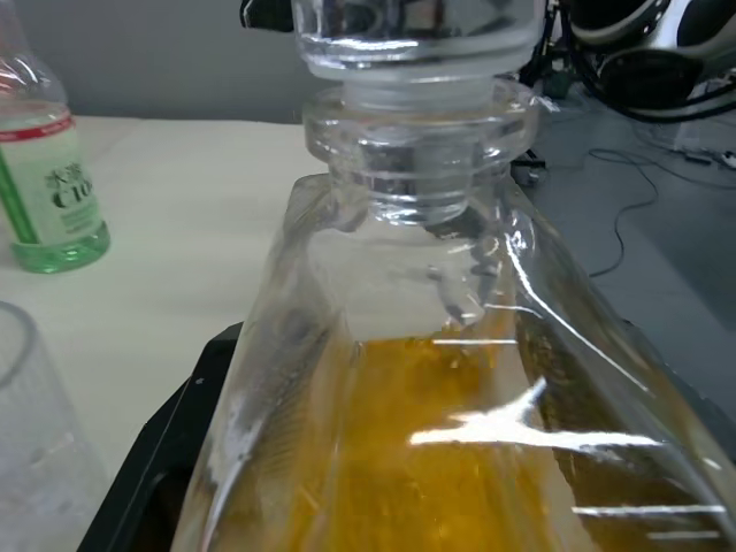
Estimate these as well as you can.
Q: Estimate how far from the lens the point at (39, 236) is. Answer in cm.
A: Roughly 30.6 cm
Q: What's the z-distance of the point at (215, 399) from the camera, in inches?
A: Roughly 2.6 in
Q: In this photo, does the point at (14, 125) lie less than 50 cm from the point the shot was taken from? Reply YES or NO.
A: YES
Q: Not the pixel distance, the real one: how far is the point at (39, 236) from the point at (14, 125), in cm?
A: Roughly 7.3 cm
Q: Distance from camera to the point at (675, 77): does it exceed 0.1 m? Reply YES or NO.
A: YES
